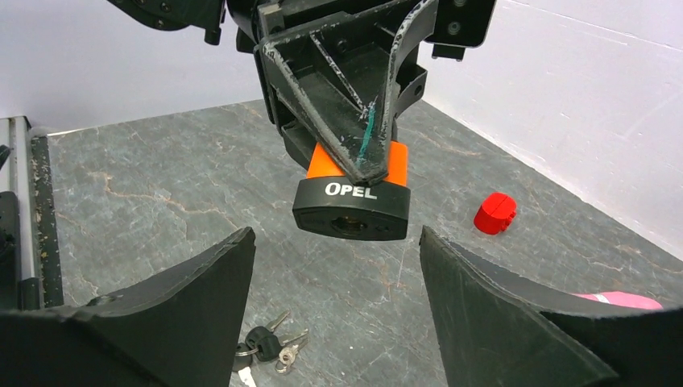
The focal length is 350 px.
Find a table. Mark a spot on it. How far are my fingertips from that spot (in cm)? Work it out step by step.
Where the fingertips would meet: at (337, 234), depth ≈ 14.9 cm
Table: at (146, 185), depth ≈ 47.3 cm
Ahead = object depth - fingertip depth = 47.3 - 14.9 = 32.4 cm
Right of the fingertips ≈ -26.4 cm
Down from the fingertips ≈ -2.9 cm
Straight-line distance = sqrt(ahead^2 + right^2 + down^2) = sqrt(32.4^2 + (-26.4)^2 + (-2.9)^2) = 41.9 cm
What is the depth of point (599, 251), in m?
0.483
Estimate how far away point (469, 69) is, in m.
0.698
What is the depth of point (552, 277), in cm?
43.6
